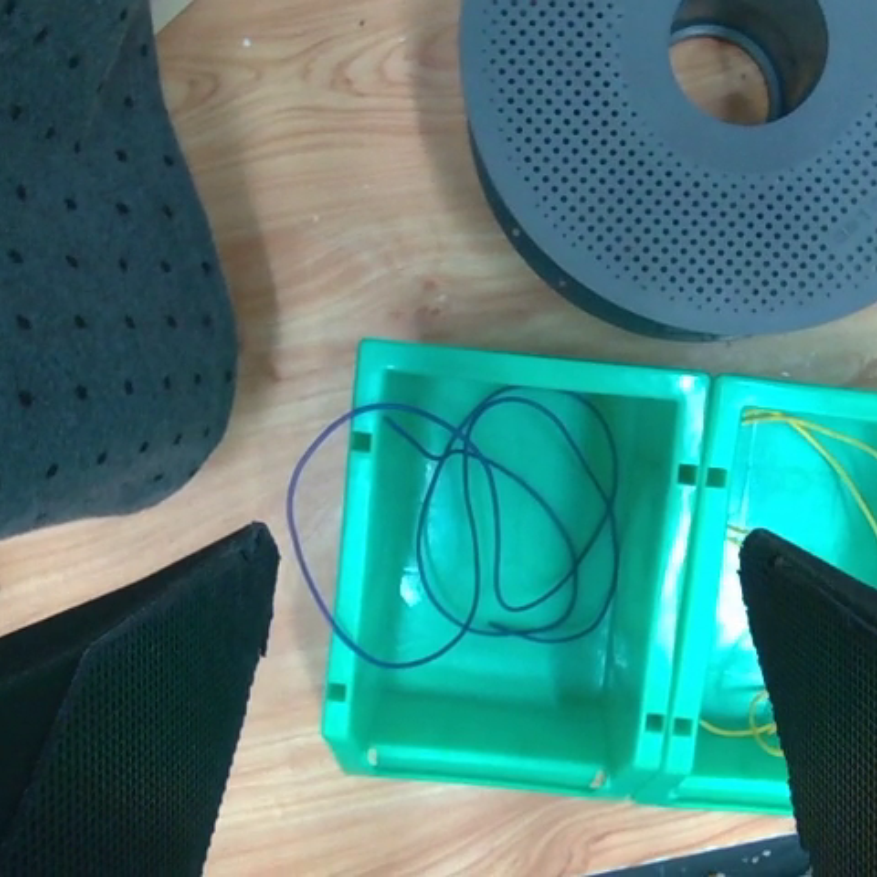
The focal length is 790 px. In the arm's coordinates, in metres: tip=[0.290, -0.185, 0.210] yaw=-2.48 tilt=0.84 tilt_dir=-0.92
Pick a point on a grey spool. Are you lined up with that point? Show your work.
Grey spool: at (717, 229)
Spot straight below the gripper: (506, 473)
Offset right in the image ≈ 0.071 m
Offset up in the image ≈ 0.090 m
Image right, in the arm's axes = (cos(yaw), sin(yaw)) = (cos(-2.48), sin(-2.48)) = (-0.789, -0.614)
Image up, in the arm's axes = (-sin(yaw), cos(yaw)) = (0.614, -0.789)
Move = offset right × image right + offset up × image up = 0.071 × (-0.789, -0.614) + 0.090 × (0.614, -0.789) = (-0.001, -0.115) m
Goal = tip + move = (0.290, -0.185) + (-0.001, -0.115) = (0.289, -0.300) m
Distance to move = √((-0.001)² + (-0.115)²) = 0.115 m
Lined up (within 0.02 m)? 0.115 ≥ 0.02, so no
